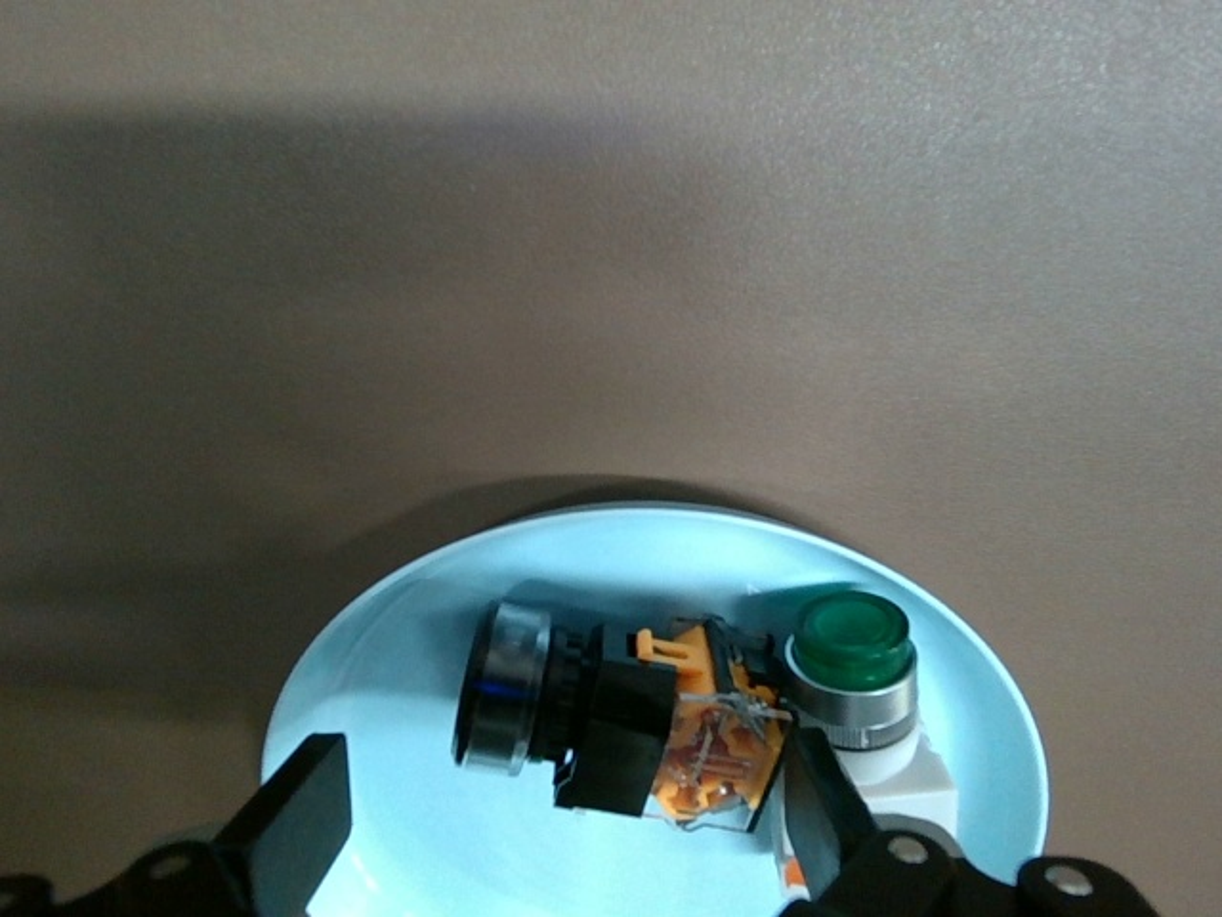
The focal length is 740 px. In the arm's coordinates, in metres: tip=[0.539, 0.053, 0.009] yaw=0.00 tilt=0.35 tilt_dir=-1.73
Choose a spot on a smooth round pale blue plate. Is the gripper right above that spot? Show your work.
Smooth round pale blue plate: pixel (447, 839)
Where the gripper would land: (570, 746)
Gap right in the image ≈ -0.036 m
Gap up in the image ≈ -0.048 m
Image right, in the arm's axes = (cos(yaw), sin(yaw)) = (cos(0.00), sin(0.00)) = (1.000, 0.000)
Image up, in the arm's axes = (-sin(yaw), cos(yaw)) = (0.000, 1.000)
Move = gap right × image right + gap up × image up = -0.036 × (1.000, 0.000) + (-0.048) × (0.000, 1.000) = (-0.036, -0.048) m
Target = tip + move = (0.539, 0.053) + (-0.036, -0.048) = (0.503, 0.005) m
Distance to move = √((-0.036)² + (-0.048)²) = 0.060 m
Lined up (within 0.02 m)? 0.060 ≥ 0.02, so no
